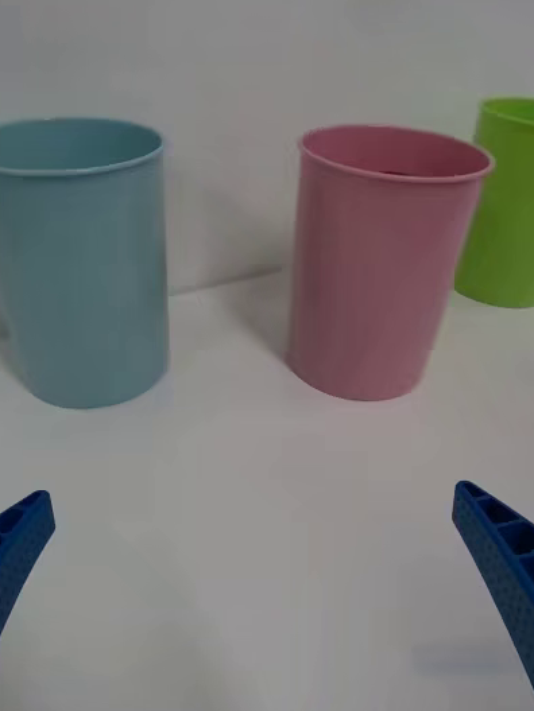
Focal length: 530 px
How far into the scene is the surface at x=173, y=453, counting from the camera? 45 centimeters
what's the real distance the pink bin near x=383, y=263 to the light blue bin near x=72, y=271 25 centimeters
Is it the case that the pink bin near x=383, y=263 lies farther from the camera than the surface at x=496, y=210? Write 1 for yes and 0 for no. 0
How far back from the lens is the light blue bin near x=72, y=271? 41 centimeters
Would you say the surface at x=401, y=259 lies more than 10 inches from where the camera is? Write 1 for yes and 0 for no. 1
